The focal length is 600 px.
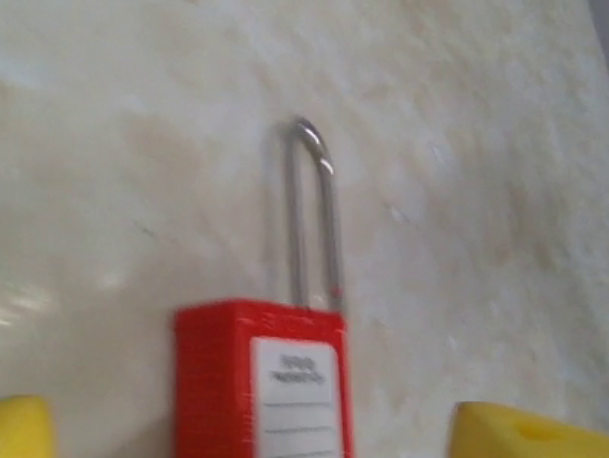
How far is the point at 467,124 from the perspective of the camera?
11.51 inches

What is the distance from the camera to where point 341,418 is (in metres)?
0.138

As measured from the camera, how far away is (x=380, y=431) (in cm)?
18.7

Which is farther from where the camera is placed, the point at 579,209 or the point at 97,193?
the point at 579,209

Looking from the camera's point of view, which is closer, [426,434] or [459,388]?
[426,434]

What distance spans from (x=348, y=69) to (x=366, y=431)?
120 mm

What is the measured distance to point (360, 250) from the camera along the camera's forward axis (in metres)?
0.197

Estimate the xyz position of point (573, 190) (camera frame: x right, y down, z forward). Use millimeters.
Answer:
(177, -26, 415)

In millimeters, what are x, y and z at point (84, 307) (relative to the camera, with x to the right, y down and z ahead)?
(-43, 15, 115)

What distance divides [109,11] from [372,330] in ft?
0.398

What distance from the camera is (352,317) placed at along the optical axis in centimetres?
18.7

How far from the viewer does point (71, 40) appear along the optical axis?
12.4 cm

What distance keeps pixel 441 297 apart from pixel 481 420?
15.1 centimetres

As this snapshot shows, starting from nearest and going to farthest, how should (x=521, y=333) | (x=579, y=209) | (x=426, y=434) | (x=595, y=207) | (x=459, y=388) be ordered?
(x=426, y=434) → (x=459, y=388) → (x=521, y=333) → (x=579, y=209) → (x=595, y=207)

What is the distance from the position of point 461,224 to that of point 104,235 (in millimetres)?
178

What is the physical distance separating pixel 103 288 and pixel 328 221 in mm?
82

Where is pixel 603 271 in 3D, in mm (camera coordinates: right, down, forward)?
(206, 29, 437)

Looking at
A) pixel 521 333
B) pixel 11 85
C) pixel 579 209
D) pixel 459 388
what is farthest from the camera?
pixel 579 209

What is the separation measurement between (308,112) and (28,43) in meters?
0.093

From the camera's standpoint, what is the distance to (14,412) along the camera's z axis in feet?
0.266

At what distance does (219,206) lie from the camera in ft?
0.492

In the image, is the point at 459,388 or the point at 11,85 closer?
the point at 11,85

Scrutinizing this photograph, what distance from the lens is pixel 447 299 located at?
24.0cm
